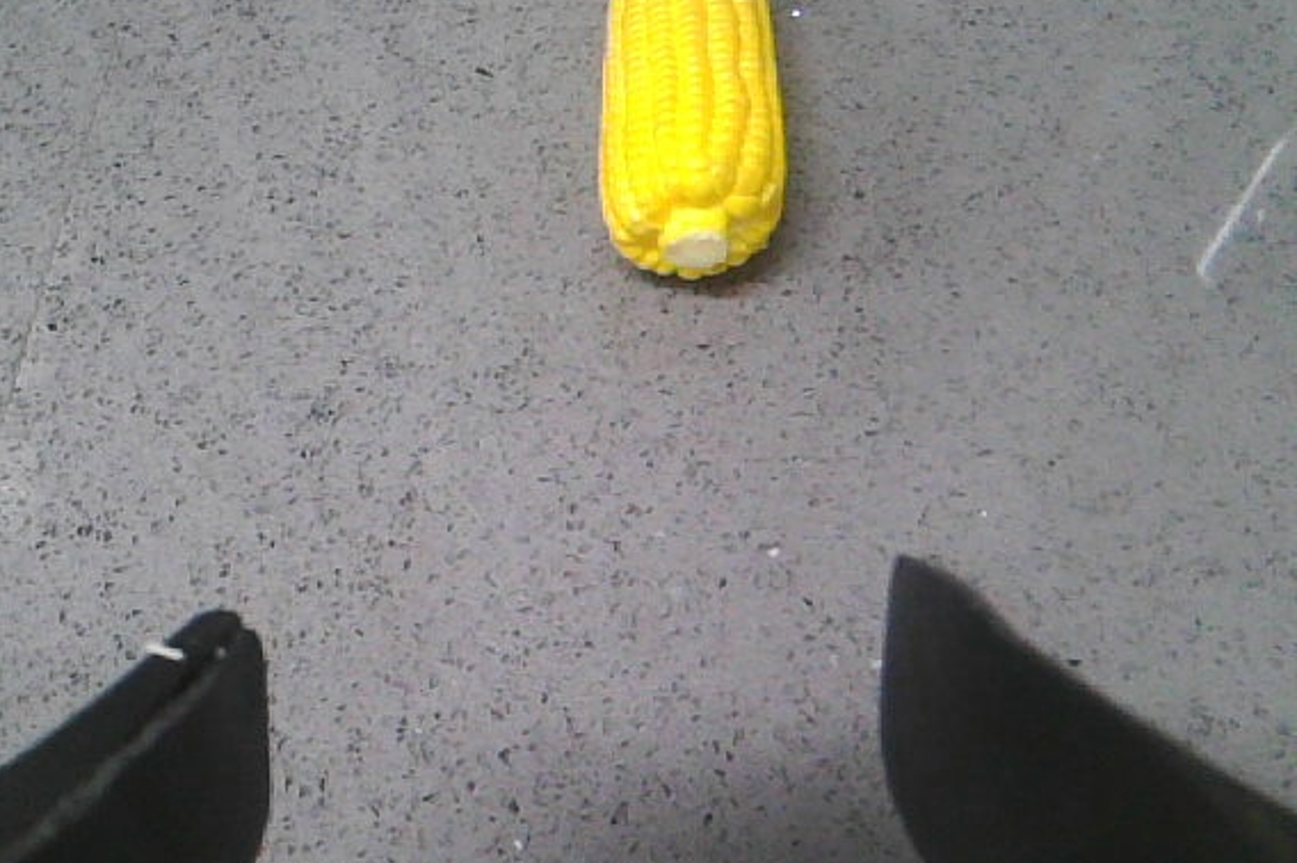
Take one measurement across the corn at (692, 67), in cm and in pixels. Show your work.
Actual size ≈ 4.8 cm
Edge pixels: (603, 67), (775, 67)
Size in the image = 775 - 603 = 172 px
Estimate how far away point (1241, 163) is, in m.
0.340
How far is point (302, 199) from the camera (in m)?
0.339
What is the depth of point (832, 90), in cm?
36.0
